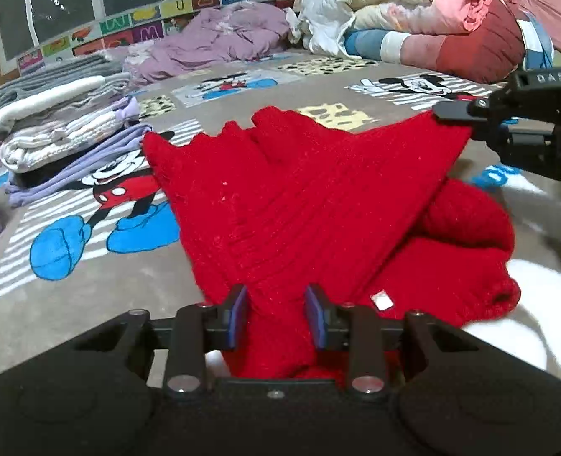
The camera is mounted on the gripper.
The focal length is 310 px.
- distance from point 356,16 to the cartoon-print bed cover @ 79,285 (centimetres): 106.8
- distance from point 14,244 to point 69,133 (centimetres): 20.1
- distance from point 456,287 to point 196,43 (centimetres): 151.3
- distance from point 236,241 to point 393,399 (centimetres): 14.8
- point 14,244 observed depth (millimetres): 267
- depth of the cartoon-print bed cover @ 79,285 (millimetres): 201
